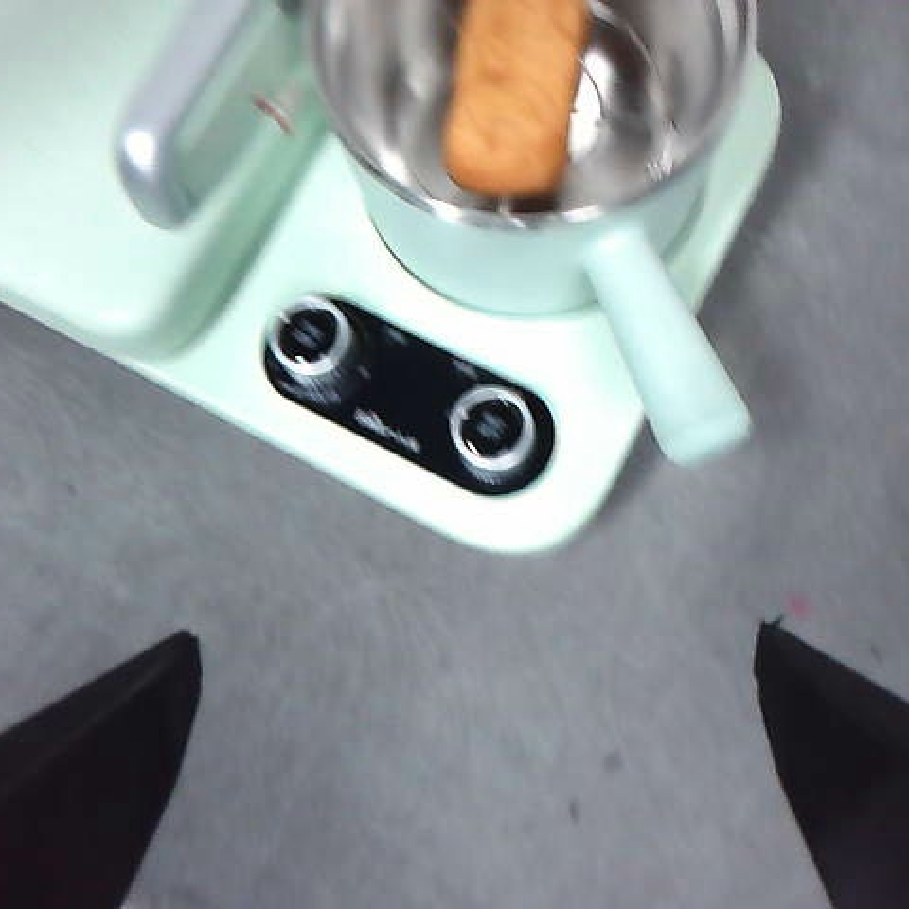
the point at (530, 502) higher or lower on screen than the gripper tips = higher
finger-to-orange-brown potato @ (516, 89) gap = 23.4 centimetres
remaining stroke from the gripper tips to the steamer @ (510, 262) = 21.1 centimetres
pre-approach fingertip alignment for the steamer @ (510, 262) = 1.2 centimetres right, 2.4 centimetres up
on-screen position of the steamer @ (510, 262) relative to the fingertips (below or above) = above
